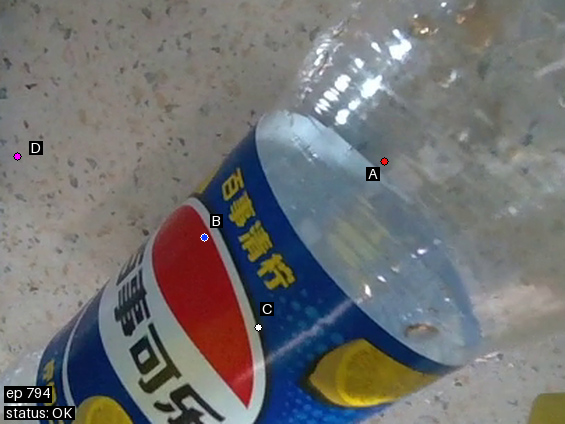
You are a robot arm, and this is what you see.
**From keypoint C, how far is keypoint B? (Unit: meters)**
0.02 meters

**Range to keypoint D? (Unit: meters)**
0.16 meters

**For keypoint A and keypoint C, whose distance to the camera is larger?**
keypoint A

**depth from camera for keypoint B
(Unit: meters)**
0.09 meters

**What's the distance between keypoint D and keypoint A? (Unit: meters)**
0.11 meters

